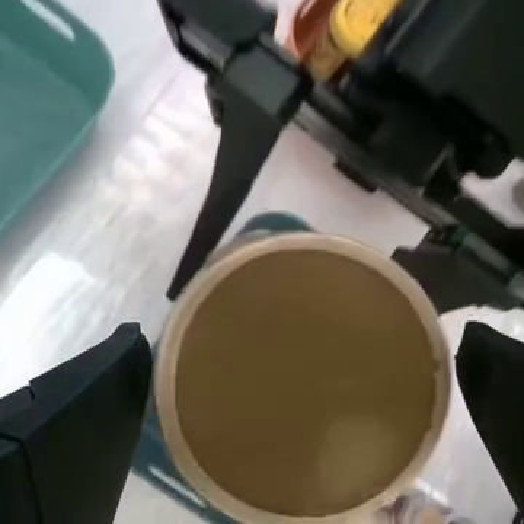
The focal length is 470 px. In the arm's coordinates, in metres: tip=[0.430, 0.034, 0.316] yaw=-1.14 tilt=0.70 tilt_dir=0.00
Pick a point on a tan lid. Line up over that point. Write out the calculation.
Tan lid: pixel (300, 380)
Going straight down, the gripper lands at: (303, 348)
Offset right in the picture ≈ -0.003 m
Offset up in the picture ≈ -0.009 m
Picture right, in the arm's axes = (cos(yaw), sin(yaw)) = (cos(-1.14), sin(-1.14)) = (0.418, -0.909)
Picture up, in the arm's axes = (-sin(yaw), cos(yaw)) = (0.909, 0.418)
Move = offset right · picture right + offset up · picture up = -0.003 · (0.418, -0.909) + (-0.009) · (0.909, 0.418) = (-0.009, -0.001) m
Target = tip + move = (0.430, 0.034) + (-0.009, -0.001) = (0.421, 0.033) m
Length of the move = √((-0.009)² + (-0.001)²) = 0.009 m
Lined up already (within 0.02 m)? 0.009 < 0.02, so yes
